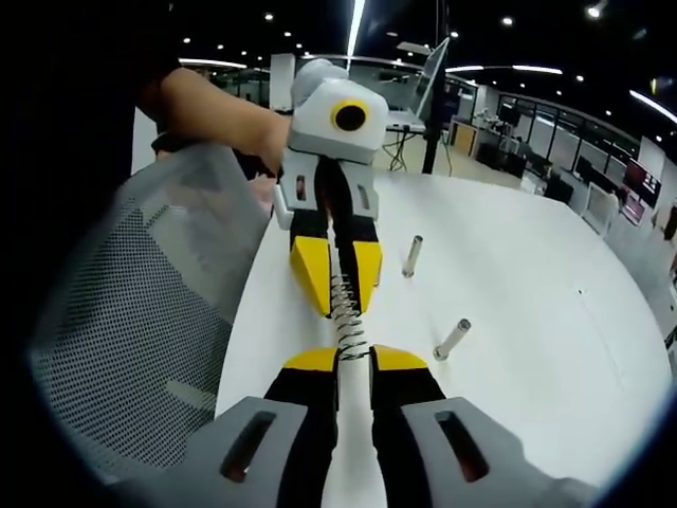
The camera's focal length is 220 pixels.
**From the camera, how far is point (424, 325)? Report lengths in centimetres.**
22.6 cm

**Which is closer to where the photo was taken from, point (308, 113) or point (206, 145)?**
point (308, 113)

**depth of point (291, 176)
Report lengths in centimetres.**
15.4 cm

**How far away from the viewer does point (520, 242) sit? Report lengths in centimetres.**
37.1 cm

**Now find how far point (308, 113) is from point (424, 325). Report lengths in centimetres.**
23.0 cm

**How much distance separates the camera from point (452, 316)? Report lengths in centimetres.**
23.4 cm

